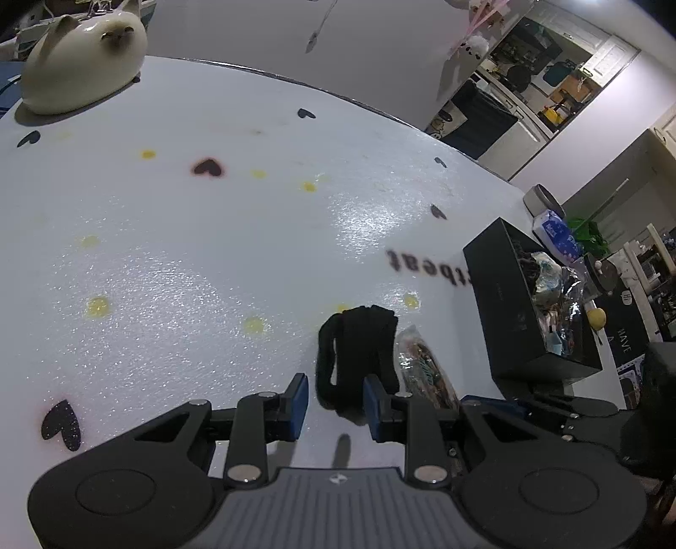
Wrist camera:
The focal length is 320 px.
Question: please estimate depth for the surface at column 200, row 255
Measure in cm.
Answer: Somewhere near 21.0 cm.

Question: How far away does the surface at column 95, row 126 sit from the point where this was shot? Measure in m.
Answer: The camera is 0.210 m from the surface at column 95, row 126.

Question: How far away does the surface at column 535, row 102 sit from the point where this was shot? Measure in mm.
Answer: It's about 1954 mm away.

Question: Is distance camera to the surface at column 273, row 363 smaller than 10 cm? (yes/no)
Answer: No.

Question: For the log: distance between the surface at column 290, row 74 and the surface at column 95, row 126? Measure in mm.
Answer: Somewhere around 906 mm.

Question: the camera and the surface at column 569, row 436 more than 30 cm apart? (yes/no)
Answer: No.

